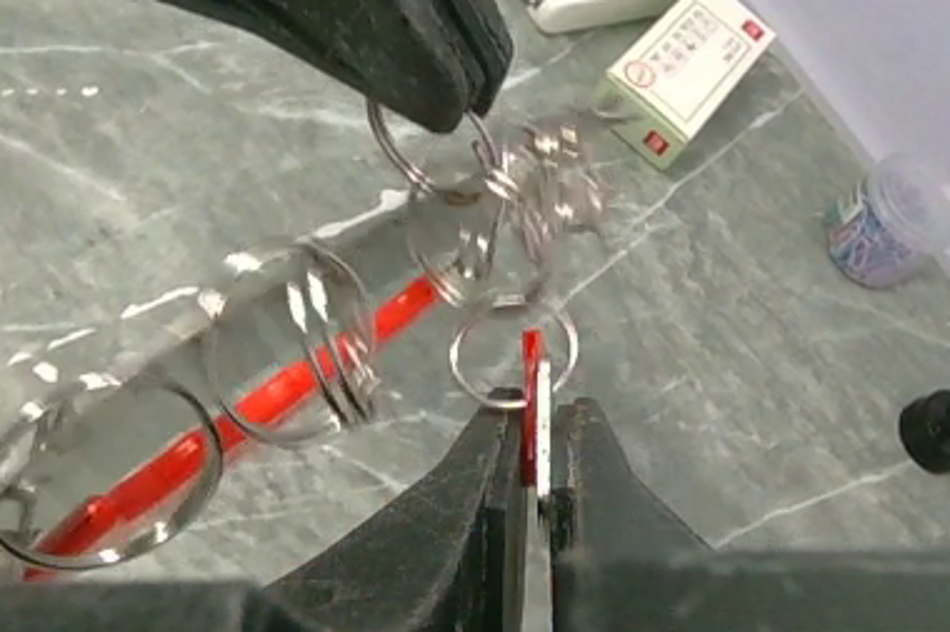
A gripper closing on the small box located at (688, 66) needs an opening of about 5.3 centimeters.
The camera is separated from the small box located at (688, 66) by 52.4 centimeters.
